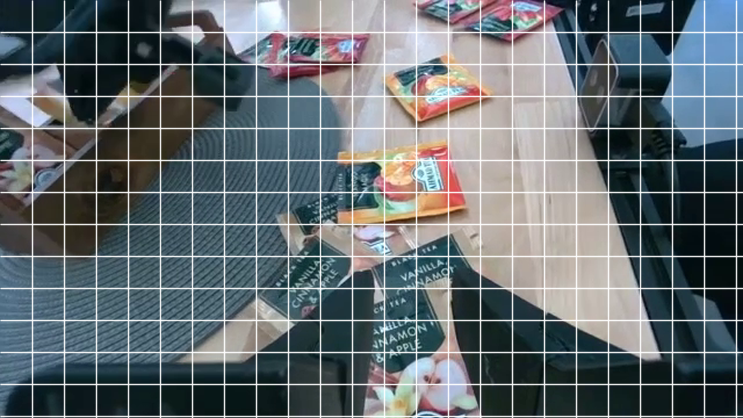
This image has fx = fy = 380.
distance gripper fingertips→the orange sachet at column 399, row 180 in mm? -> 132
